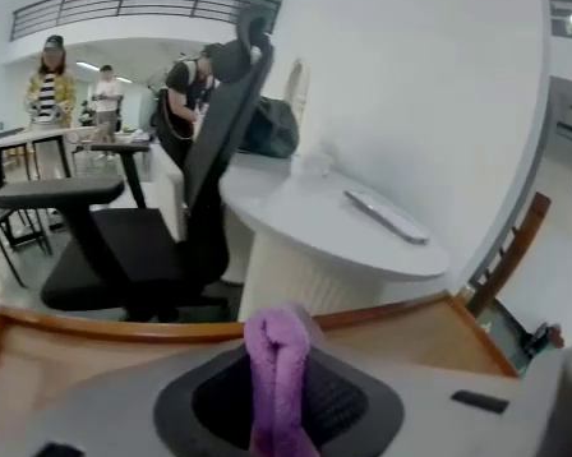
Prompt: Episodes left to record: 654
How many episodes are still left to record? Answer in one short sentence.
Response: There are 654 episodes left to record.

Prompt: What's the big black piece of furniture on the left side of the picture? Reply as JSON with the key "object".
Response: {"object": "office chair"}

Prompt: For this image, is the camera closer to the point at 304,405 or not, when compared with the point at 293,208? Write 1 for yes and 0 for no.
Response: 1

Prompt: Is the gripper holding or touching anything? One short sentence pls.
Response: It looks like the gripper is holding a fuzzy purple cloth.

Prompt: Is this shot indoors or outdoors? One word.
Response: Indoors

Prompt: Which object, the point at pixel 285,416 or the point at 353,236, has more distance to the camera? Use a full sentence.
Response: Between the point at pixel 285,416 and the point at 353,236, the greater distance from the camera belongs to the point at 353,236.

